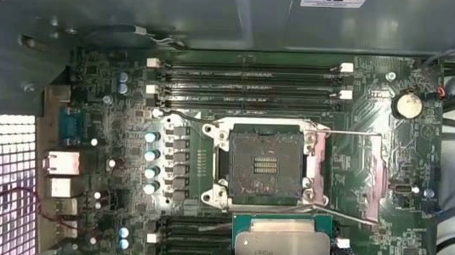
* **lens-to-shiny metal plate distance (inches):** 10.8
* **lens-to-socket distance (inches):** 10.7
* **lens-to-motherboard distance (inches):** 10.9
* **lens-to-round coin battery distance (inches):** 10.6
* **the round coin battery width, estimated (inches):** 1.0
